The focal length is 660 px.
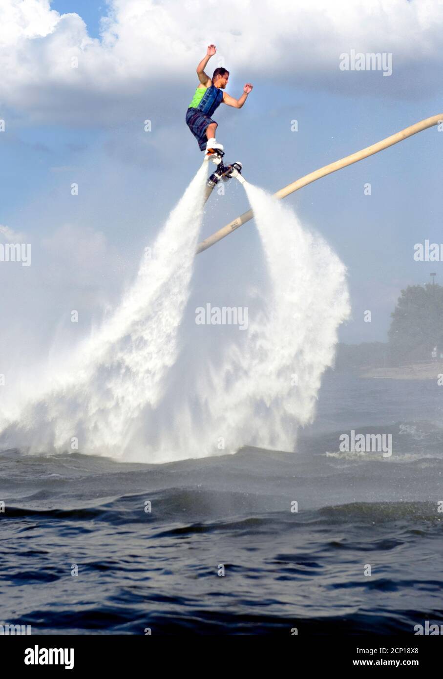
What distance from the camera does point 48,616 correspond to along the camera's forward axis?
9.12 meters

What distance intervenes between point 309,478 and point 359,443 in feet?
24.7

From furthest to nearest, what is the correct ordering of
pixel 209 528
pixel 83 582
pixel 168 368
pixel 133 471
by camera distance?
pixel 168 368
pixel 133 471
pixel 209 528
pixel 83 582

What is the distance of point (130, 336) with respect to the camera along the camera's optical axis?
887 inches

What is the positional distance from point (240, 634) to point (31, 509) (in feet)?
25.0

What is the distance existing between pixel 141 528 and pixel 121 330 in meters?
10.5

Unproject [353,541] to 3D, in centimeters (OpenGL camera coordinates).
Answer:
(235, -358, -1178)

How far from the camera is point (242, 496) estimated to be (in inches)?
594

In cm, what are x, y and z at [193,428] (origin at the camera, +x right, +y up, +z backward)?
(-98, -307, -2297)

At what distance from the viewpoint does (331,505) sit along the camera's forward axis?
45.7 feet

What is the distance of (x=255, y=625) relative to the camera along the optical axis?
870 centimetres

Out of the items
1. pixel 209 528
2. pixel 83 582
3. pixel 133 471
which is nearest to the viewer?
pixel 83 582

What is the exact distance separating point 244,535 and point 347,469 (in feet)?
21.9

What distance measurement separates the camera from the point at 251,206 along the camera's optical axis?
68.6 feet

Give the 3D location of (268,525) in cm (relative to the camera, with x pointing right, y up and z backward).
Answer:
(92, -362, -1289)

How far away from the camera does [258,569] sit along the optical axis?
10562 millimetres

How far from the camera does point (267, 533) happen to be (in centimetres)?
1243

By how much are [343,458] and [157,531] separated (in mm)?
9114

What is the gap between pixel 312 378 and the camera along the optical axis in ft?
74.6

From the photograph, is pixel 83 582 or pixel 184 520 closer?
pixel 83 582

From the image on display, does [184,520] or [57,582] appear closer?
[57,582]
